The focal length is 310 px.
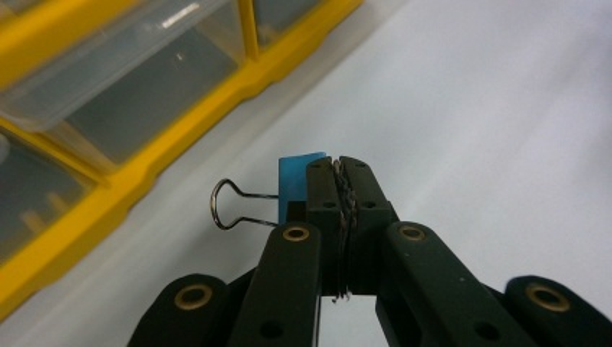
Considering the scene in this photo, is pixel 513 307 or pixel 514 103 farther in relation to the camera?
pixel 514 103

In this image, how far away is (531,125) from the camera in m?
0.238

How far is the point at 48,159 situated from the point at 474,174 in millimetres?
249

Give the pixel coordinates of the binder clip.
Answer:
(300, 180)

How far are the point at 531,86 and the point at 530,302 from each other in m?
0.259

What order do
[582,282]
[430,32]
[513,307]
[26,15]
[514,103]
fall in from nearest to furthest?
[513,307] → [26,15] → [582,282] → [514,103] → [430,32]

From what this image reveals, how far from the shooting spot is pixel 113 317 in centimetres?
17.7

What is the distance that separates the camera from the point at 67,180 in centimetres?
15.6

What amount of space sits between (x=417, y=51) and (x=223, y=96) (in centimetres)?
16.3

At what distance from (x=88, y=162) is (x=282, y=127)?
118mm

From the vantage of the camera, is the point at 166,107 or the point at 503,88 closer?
the point at 166,107

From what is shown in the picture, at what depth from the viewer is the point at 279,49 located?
0.219 meters

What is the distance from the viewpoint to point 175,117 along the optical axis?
0.624 feet

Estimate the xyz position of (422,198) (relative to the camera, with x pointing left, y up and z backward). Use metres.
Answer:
(-0.079, -0.017, -0.213)

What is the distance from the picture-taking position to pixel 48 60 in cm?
10.7

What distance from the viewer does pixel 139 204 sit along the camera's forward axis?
0.657 ft

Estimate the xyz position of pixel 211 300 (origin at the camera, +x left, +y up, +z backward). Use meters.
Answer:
(0.017, -0.023, -0.058)

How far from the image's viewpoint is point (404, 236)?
74mm
